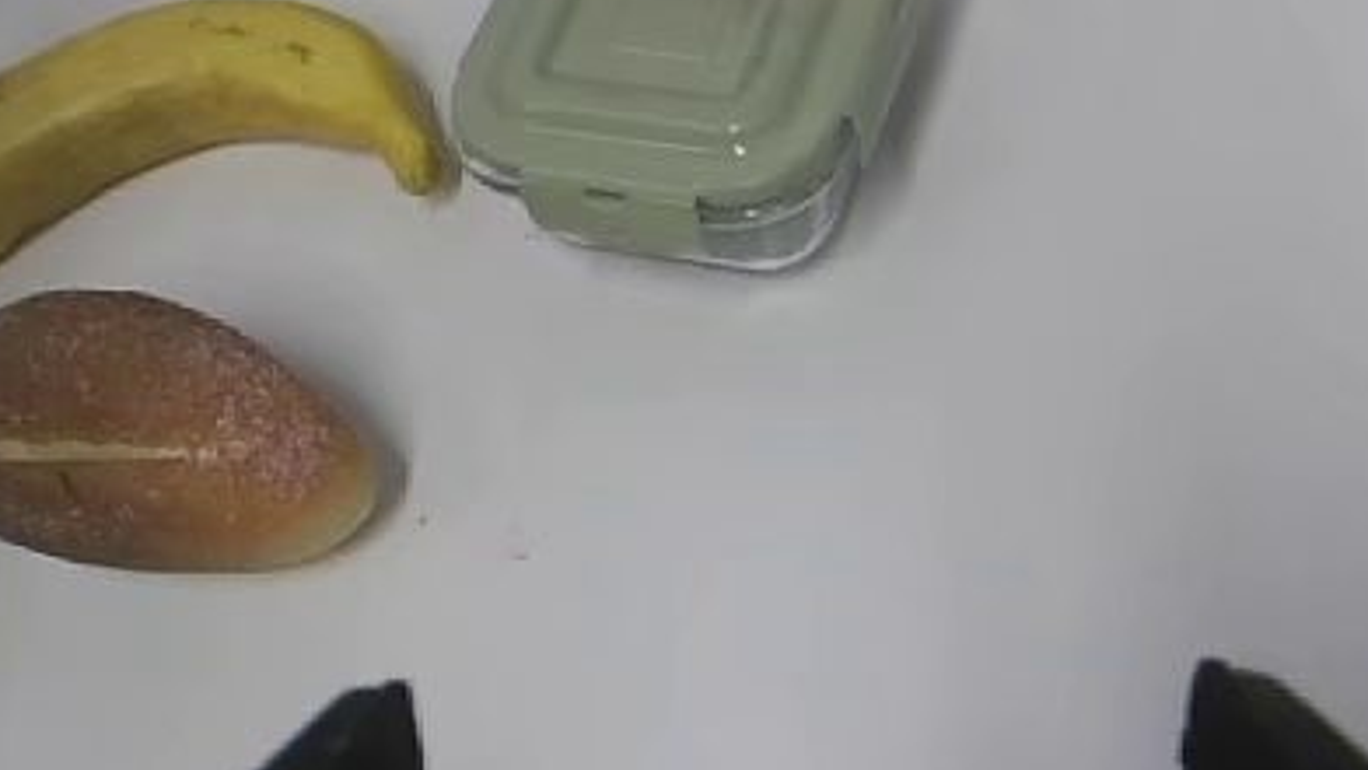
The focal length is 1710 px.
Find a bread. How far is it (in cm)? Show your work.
Pixel: (145, 432)
Edges: (124, 567), (188, 309)
Span in the image = sqrt((188 - 124)**2 + (567 - 309)**2) = 266 px
Real span ~ 6.0 cm
Depth = focal length * real span / span in the image = 1710 * 6.0 / 266 = 38.6 cm
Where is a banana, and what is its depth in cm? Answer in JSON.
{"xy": [75, 138], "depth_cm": 47.5}
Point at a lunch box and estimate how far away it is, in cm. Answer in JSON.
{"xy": [704, 8], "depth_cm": 41.2}
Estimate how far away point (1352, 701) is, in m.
0.359
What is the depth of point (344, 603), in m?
0.414
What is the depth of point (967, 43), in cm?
46.9
